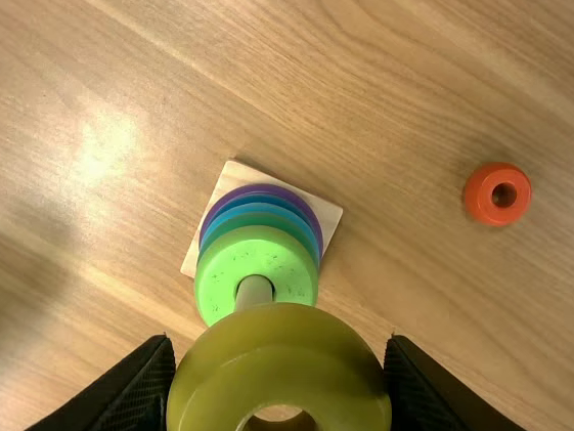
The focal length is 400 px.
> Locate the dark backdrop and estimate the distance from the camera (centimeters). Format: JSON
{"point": null, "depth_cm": null}
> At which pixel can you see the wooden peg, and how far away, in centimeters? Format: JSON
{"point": [253, 293], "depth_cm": 15.2}
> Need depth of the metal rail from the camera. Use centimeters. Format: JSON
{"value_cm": null}
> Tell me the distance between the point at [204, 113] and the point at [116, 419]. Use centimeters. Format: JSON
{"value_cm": 22.8}
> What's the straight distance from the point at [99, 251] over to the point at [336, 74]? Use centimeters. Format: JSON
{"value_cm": 20.5}
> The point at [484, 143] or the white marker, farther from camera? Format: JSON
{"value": null}
